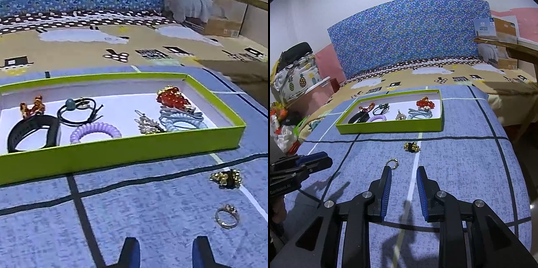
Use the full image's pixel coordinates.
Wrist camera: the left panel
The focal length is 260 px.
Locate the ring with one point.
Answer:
(227,217)

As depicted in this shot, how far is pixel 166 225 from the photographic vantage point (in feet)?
0.63

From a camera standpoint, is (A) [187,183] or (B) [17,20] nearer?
(A) [187,183]

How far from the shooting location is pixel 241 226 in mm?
198

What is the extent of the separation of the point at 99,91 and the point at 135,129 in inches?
3.78

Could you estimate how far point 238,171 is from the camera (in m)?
0.24

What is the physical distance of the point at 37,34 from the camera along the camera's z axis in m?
0.95

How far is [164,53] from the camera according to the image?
84.7 cm

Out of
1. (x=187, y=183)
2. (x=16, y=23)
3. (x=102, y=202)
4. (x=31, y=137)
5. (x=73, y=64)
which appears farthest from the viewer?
(x=16, y=23)

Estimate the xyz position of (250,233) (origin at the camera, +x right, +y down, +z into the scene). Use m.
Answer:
(0.098, 0.082, 0.192)

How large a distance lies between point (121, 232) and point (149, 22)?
135.3cm

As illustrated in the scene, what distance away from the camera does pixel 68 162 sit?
224 mm

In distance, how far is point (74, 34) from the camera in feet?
3.24

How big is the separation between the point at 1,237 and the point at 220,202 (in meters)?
0.19

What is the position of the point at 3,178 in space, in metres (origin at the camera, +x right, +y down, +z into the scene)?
(-0.115, 0.035, 0.207)

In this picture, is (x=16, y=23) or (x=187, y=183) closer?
(x=187, y=183)

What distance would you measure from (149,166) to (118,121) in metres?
0.08

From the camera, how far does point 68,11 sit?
4.257 ft
